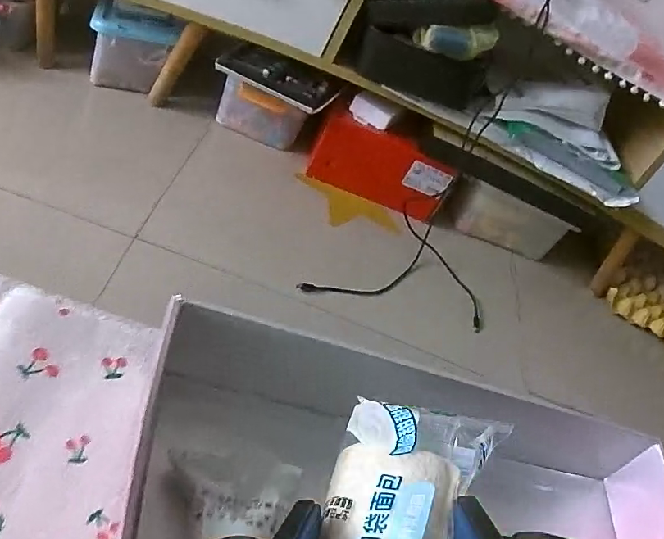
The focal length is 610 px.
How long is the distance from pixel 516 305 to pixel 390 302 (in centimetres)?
25.1

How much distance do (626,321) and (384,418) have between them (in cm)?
109.3

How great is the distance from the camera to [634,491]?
273mm

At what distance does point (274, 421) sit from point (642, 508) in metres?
0.193

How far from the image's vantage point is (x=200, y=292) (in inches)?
28.76

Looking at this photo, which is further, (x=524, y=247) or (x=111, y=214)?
(x=524, y=247)

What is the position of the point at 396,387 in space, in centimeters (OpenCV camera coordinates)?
(2.6, 4.8, 24.3)

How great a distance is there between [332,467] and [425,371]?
2.12 inches

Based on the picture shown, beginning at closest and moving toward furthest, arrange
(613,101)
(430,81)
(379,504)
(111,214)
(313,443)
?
1. (379,504)
2. (313,443)
3. (111,214)
4. (430,81)
5. (613,101)

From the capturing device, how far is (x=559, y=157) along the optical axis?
886 millimetres

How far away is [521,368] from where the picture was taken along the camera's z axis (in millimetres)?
870

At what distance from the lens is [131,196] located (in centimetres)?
80.8

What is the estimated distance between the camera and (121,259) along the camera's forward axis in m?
0.720

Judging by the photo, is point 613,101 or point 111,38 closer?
point 111,38

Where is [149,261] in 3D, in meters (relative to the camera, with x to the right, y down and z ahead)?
(-0.225, -0.014, 0.736)

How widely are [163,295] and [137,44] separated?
46.7 centimetres

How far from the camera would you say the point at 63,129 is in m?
0.853

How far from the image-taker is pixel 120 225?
2.494 ft

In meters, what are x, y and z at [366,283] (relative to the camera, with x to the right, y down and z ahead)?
(0.047, 0.020, 0.857)

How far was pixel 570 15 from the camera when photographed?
79.1 cm

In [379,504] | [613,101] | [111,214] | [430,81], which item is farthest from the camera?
[613,101]

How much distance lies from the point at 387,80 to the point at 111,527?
2.593ft

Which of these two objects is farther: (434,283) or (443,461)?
(434,283)
